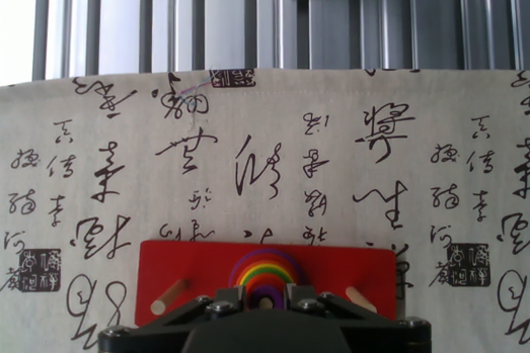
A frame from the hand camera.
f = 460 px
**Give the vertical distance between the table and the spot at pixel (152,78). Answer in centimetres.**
Around 1.9 cm.

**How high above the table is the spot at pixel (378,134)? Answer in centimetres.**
Around 0.0 cm.

